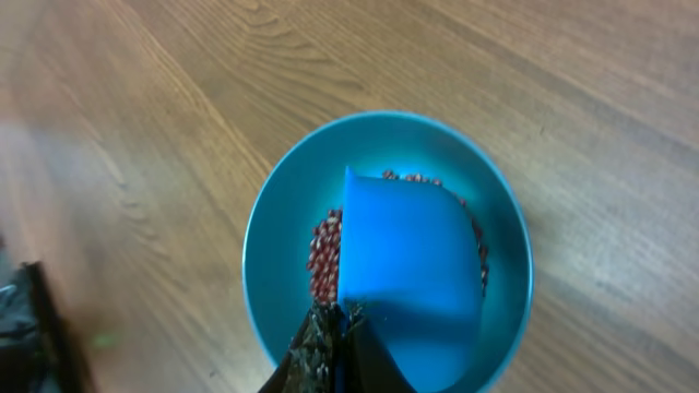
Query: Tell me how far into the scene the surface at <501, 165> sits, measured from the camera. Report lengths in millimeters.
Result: 268 millimeters, roughly.
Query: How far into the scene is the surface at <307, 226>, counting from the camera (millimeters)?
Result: 269 millimeters from the camera.
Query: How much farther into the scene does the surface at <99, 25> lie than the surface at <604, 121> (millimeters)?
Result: Just about 322 millimeters.
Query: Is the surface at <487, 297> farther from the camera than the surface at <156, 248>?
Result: no
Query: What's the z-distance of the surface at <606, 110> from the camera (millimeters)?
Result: 244 millimeters or so.
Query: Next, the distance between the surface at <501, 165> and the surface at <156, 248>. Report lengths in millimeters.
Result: ~386 millimeters
